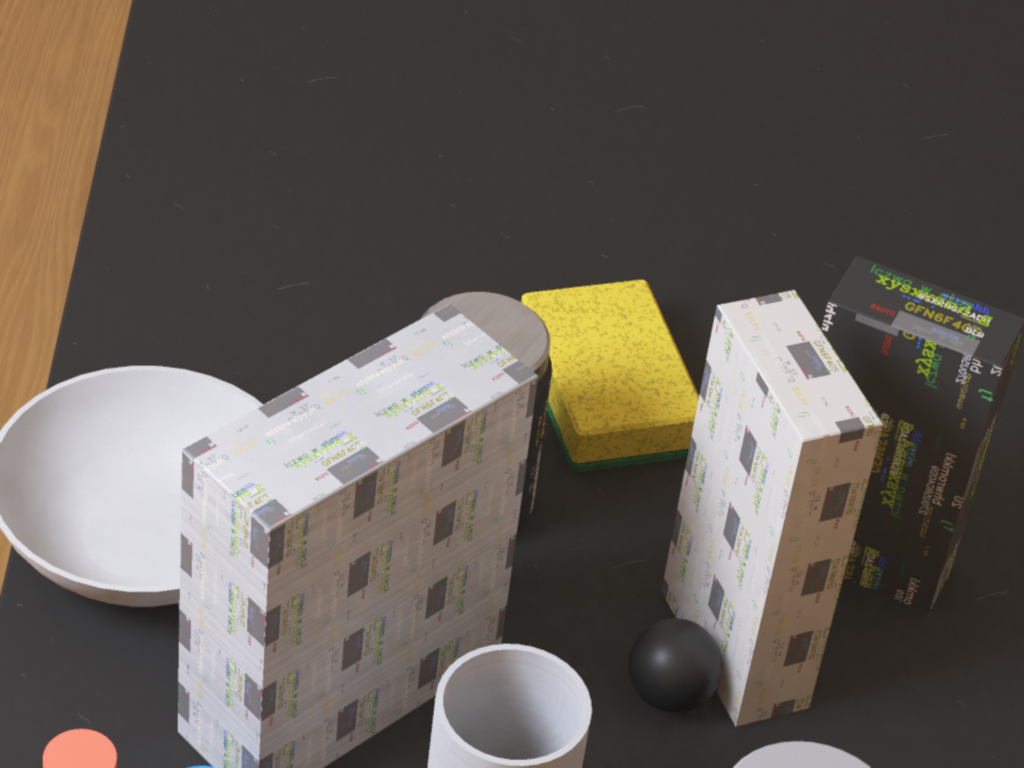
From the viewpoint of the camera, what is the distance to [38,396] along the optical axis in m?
1.390

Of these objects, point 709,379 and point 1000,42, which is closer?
point 709,379

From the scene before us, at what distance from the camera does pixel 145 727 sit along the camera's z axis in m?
1.304

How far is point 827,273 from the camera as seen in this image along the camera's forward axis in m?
1.586

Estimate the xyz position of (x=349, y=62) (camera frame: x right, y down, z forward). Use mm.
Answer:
(-99, -196, 1686)

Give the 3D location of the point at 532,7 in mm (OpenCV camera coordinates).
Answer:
(13, -237, 1744)

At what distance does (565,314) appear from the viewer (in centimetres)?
149.5

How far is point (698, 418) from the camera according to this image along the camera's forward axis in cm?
130.7

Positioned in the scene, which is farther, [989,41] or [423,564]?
[989,41]

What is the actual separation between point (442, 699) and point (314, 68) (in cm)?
59.3

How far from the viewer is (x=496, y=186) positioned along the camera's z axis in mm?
1614

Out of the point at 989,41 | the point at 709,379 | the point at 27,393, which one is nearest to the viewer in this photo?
the point at 709,379

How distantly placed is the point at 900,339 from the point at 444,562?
9.42 inches

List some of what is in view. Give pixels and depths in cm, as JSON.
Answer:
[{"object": "sponge", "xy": [615, 376], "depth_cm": 146.3}]

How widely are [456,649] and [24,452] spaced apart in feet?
0.800

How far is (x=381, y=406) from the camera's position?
3.941 feet

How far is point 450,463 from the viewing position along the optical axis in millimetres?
1216

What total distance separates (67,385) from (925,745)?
0.462 meters
